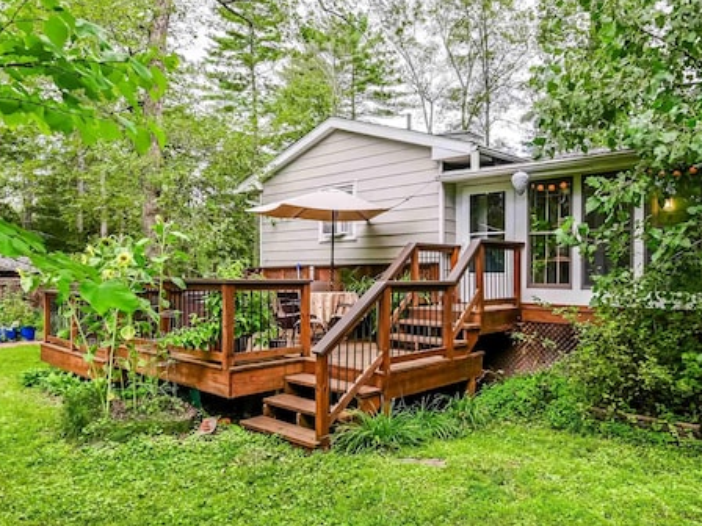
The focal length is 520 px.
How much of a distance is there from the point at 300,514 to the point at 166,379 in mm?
2912

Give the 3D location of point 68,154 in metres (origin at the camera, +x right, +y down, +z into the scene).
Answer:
(-8.98, -3.46, 17.92)

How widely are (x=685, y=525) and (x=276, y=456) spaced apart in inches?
116

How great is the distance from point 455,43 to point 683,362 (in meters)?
15.4

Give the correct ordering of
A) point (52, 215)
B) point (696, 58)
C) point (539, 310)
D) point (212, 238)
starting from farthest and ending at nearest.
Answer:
point (52, 215) > point (212, 238) > point (539, 310) > point (696, 58)

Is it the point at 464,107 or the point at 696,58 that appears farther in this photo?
the point at 464,107

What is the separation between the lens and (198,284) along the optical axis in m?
5.30

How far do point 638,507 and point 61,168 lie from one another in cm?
1968

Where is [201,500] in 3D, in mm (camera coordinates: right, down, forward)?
(-977, 1575, 3519)

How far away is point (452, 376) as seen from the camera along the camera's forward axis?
5625 mm

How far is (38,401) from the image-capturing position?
631 centimetres

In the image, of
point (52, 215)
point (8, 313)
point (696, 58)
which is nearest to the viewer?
point (696, 58)

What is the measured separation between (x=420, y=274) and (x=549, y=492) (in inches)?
164

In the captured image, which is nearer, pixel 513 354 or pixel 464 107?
pixel 513 354

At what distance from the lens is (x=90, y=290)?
118cm

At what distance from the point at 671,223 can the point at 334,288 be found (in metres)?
4.79

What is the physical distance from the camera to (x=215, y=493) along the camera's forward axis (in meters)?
3.62

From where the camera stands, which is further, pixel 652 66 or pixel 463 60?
pixel 463 60

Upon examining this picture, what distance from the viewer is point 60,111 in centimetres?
159

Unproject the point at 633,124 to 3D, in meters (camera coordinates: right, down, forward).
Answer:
(2.39, -1.17, 4.24)

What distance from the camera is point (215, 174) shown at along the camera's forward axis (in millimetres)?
11026

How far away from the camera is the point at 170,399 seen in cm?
541

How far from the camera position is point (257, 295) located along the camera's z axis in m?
5.52
